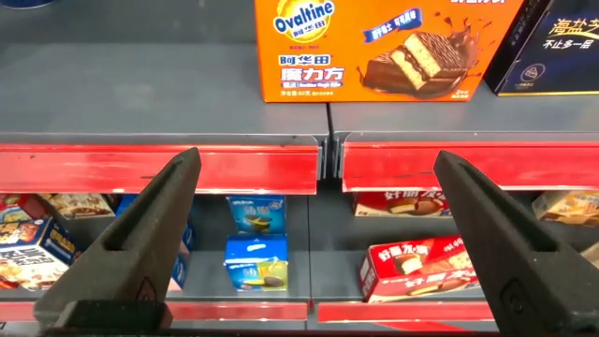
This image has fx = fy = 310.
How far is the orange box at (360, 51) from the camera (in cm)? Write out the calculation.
Real size ≈ 18.0 cm
Edge pixels: (259, 51), (495, 51)
Size in pixels = 495 − 259 = 236 px
Distance = focal length × real size ÷ size in pixels = 310 × 18.0 ÷ 236 = 23.6 cm
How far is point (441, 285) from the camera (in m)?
0.531
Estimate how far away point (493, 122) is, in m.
0.253
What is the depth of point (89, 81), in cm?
28.8
